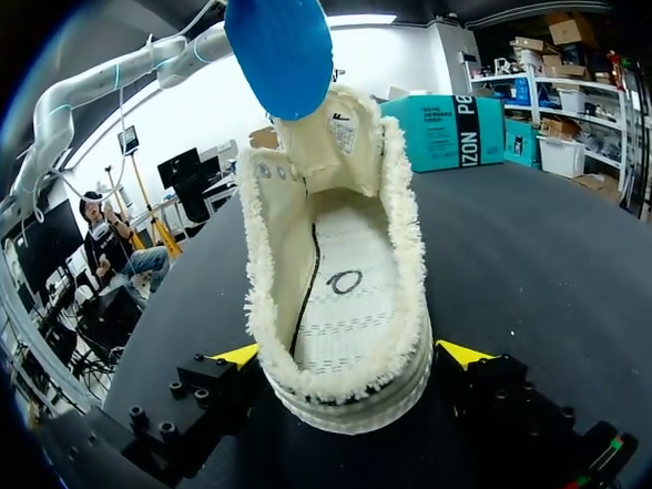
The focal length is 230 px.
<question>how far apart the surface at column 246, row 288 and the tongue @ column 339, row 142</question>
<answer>Straight line: 0.14 meters.</answer>
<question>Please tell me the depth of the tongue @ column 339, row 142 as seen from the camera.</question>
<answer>Maybe 0.13 meters.</answer>
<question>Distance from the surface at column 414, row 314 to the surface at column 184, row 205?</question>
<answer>I'd say 2.99 meters.</answer>
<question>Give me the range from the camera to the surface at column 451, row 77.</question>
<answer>2.56 meters from the camera.</answer>
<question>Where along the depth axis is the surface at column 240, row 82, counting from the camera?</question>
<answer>I'd say 2.57 meters.</answer>
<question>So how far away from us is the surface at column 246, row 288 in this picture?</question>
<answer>Looks like 0.19 meters.</answer>
